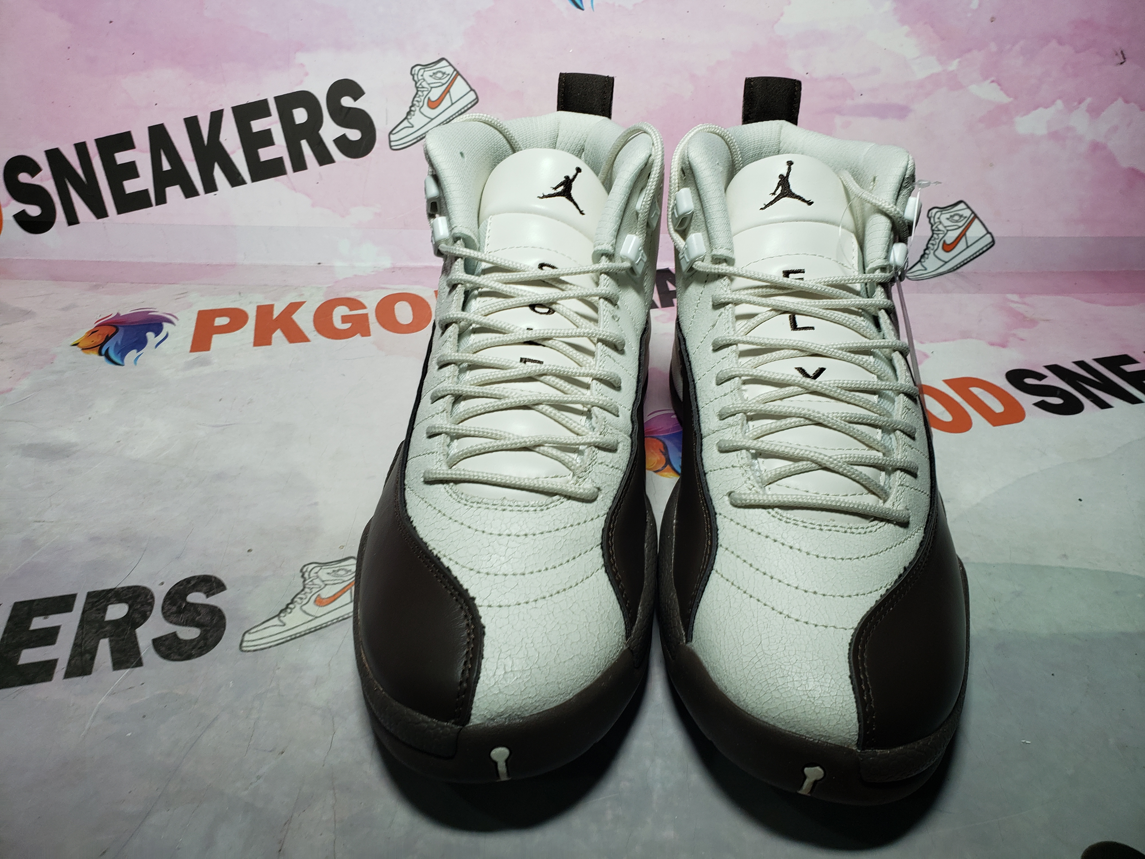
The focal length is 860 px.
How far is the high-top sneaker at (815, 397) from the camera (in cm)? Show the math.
Edges: (796, 80), (796, 790)
Actual size across the view ≈ 29.0 cm
Size in pixels = 790 − 80 = 710 px
Distance = focal length × actual size / size in pixels = 860 × 29.0 / 710 = 35.1 cm
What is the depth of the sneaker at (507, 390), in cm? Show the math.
Edges: (560, 79), (547, 768)
Actual size across the view ≈ 28.4 cm
Size in pixels = √((560 − 547)² + (768 − 79)²) = 689 px
Distance = focal length × actual size / size in pixels = 860 × 28.4 / 689 = 35.4 cm
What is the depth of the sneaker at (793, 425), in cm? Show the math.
Edges: (816, 135), (816, 797)
Actual size across the view ≈ 27.0 cm
Size in pixels = 797 − 135 = 662 px
Distance = focal length × actual size / size in pixels = 860 × 27.0 / 662 = 35.1 cm
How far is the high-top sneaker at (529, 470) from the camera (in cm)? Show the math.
Edges: (560, 79), (546, 772)
Actual size across the view ≈ 28.5 cm
Size in pixels = √((560 − 546)² + (772 − 79)²) = 693 px
Distance = focal length × actual size / size in pixels = 860 × 28.5 / 693 = 35.4 cm
